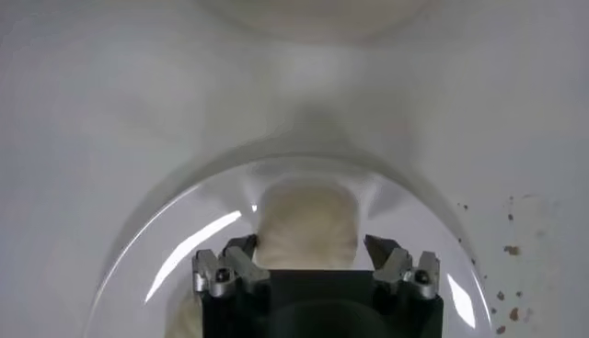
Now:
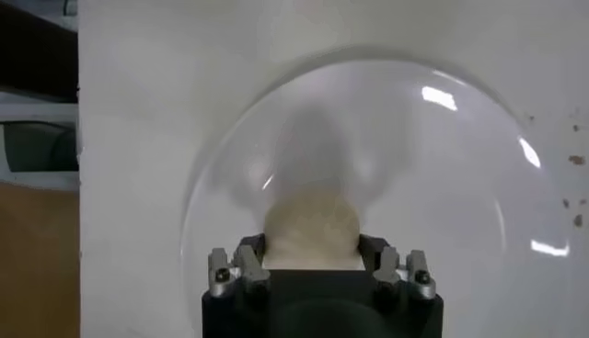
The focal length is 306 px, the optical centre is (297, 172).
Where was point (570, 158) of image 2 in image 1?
[505, 248]
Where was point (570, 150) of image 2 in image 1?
[505, 239]
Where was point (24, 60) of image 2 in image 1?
out of view
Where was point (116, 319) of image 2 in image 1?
out of view
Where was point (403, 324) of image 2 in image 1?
on the gripper
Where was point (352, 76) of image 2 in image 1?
[270, 172]
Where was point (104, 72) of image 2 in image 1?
[13, 161]
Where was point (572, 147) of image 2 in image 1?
[507, 236]
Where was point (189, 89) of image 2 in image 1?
[104, 180]
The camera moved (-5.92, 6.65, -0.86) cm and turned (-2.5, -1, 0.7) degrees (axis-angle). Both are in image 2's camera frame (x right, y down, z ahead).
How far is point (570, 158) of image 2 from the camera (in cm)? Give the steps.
In image 1: (505, 248)
Lens distortion: small
Corrected for the turn = (505, 248) rotated by (2.5, 1, -0.7) degrees = (512, 232)
Parallax in y = 232 - 158 = 74 px
Pixels from centre = 232 - 172 = 60 px
Depth = (focal length * move down - pixels from centre * move ahead) / parallax = (306 * 6.65 - 60 * (-0.86)) / 74 = (2034.9 - (-51.6)) / 74 = 2086.5 / 74 = 28.2 cm
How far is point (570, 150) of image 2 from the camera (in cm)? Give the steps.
In image 1: (505, 239)
Lens distortion: small
Corrected for the turn = (505, 239) rotated by (2.5, 1, -0.7) degrees = (512, 223)
Parallax in y = 223 - 150 = 73 px
Pixels from centre = 223 - 172 = 51 px
Depth = (focal length * move down - pixels from centre * move ahead) / parallax = (306 * 6.65 - 51 * (-0.86)) / 73 = (2034.9 - (-43.86)) / 73 = 2078.76 / 73 = 28.5 cm
